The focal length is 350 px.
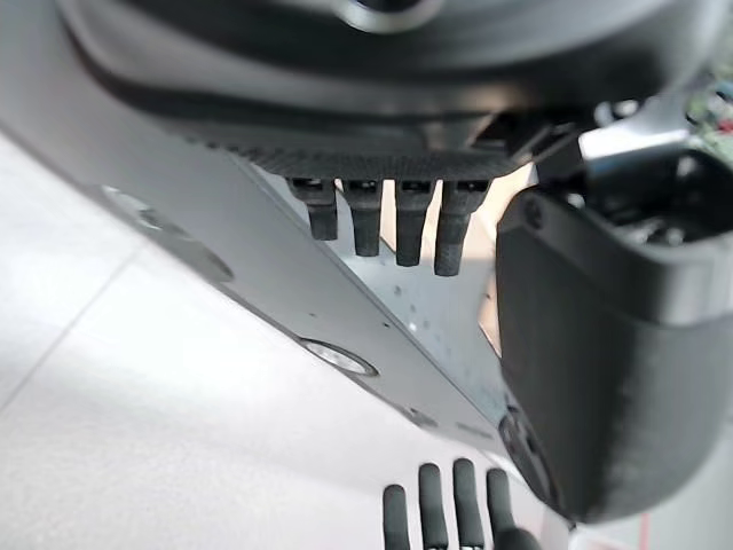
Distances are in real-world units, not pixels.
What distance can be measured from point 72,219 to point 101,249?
0.166 feet

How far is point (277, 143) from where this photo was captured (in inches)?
2.50

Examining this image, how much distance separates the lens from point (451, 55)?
4.7 cm

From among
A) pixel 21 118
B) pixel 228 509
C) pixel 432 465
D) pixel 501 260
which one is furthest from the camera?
pixel 228 509

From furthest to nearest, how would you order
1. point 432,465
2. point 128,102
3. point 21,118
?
point 21,118 > point 432,465 > point 128,102

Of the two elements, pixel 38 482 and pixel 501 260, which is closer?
pixel 501 260

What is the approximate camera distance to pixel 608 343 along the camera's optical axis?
0.066 metres

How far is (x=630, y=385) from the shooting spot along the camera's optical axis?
67mm

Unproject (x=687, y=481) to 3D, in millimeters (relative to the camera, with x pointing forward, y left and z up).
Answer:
(84, -74, -48)

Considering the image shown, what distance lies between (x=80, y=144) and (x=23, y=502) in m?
0.474

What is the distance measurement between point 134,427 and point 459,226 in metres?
0.656

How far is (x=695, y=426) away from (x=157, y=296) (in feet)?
2.166

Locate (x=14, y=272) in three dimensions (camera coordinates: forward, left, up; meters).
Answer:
(0.437, 0.473, 0.018)

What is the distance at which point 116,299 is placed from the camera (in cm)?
52.4

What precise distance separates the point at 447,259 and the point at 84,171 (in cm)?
48.3

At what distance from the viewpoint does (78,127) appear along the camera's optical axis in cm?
32.4

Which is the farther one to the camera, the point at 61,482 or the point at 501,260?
the point at 61,482

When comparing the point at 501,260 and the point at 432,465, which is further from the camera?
the point at 432,465

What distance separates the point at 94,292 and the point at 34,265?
7.4 centimetres

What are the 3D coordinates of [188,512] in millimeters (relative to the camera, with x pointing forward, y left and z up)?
(618, 352, -404)

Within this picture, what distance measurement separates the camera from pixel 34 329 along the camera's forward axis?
454mm

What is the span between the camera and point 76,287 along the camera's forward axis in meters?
0.487

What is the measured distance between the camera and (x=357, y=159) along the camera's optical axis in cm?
6.9
